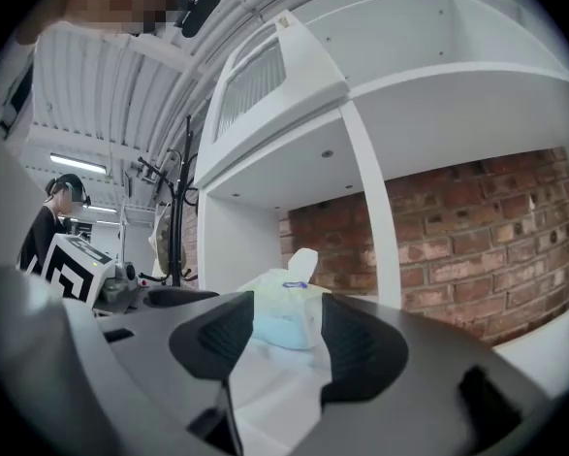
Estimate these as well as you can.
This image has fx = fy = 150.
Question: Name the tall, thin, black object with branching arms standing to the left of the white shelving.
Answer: A coat rack.

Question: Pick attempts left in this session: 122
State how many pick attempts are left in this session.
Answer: There are 122 pick attempts left in this session.

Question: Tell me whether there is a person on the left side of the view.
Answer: Yes, there is.

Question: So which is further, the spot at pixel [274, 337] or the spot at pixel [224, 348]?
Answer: spot at pixel [274, 337]

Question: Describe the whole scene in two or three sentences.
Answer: A dark two-jawed gripper is held in front of a pale, soft-looking item on a white surface, beneath white shelving with an exposed brick wall behind it. On the left, a person in dark clothing wearing something on their head is near a white box with a black square pattern. Metal ceiling panels and a bright strip light are visible above.

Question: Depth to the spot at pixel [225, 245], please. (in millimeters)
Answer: 278

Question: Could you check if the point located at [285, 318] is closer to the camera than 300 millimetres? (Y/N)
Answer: Y

